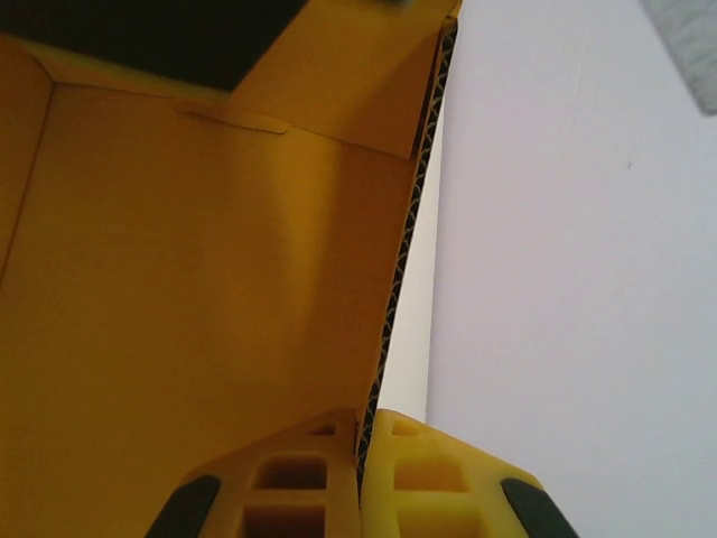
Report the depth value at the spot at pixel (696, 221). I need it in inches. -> approx. 14.8 in
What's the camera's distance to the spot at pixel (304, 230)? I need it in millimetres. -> approx. 120 mm
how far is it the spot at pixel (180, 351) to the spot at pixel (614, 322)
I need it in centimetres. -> approx. 44.4 cm
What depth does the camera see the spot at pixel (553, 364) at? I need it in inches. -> approx. 19.3 in
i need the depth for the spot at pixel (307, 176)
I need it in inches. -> approx. 4.7 in
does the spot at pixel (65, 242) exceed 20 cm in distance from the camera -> no
